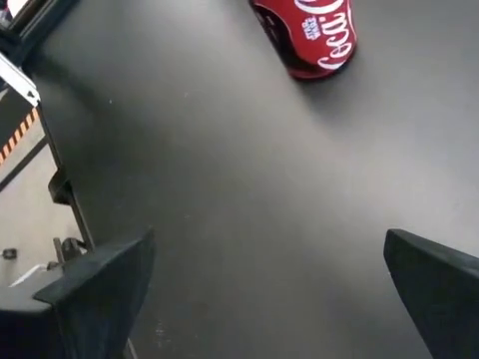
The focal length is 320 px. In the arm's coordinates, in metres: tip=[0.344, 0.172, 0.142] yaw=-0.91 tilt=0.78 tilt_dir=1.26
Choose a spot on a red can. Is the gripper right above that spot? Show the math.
Red can: at (309, 28)
Where the gripper would land: (353, 253)
Error right in the picture ≈ -0.006 m
Error up in the picture ≈ 0.150 m
Picture right, in the arm's axes = (cos(yaw), sin(yaw)) = (cos(-0.91), sin(-0.91)) = (0.614, -0.790)
Picture up, in the arm's axes = (-sin(yaw), cos(yaw)) = (0.790, 0.614)
Move = error right × picture right + error up × picture up = -0.006 × (0.614, -0.790) + 0.150 × (0.790, 0.614) = (0.115, 0.097) m
New position = tip + move = (0.344, 0.172) + (0.115, 0.097) = (0.459, 0.269) m
Distance to move = √(0.115² + 0.097²) = 0.150 m
Lined up (within 0.02 m)? 0.150 ≥ 0.02, so no
